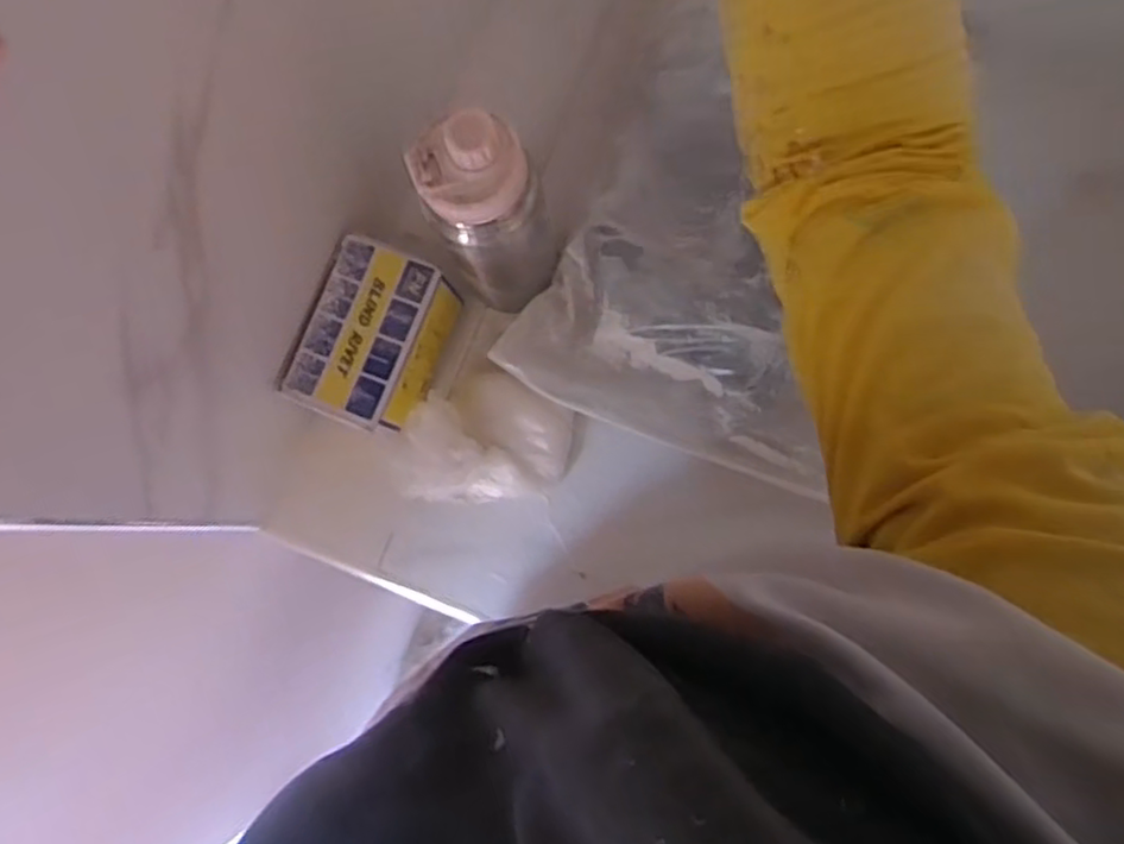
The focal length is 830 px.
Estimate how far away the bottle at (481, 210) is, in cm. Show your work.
Edges: (435, 123), (539, 293)
Actual size ≈ 14.2 cm
Apparent size = √((539 − 435)² + (293 − 123)²) = 199 px
Depth = focal length × actual size / apparent size = 830 × 14.2 / 199 = 59.2 cm
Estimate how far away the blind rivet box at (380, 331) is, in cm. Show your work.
Edges: (411, 257), (337, 418)
Actual size ≈ 14.4 cm
Apparent size = √((411 − 337)² + (418 − 257)²) = 177 px
Depth = focal length × actual size / apparent size = 830 × 14.4 / 177 = 67.5 cm
